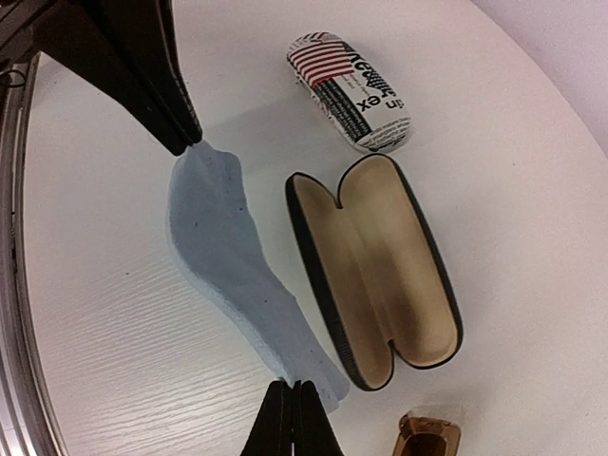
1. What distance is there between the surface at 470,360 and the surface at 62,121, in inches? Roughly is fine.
19
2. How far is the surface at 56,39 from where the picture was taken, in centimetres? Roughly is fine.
7
